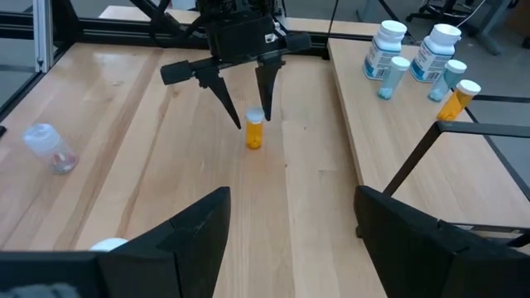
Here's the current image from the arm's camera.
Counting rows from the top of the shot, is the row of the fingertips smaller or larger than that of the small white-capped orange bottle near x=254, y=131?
larger
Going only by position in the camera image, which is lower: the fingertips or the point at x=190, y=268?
the point at x=190, y=268
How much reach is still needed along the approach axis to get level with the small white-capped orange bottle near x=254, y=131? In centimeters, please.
about 25.7 cm
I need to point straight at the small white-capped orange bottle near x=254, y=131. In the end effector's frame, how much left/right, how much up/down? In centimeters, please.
left 2.7 cm; down 4.9 cm
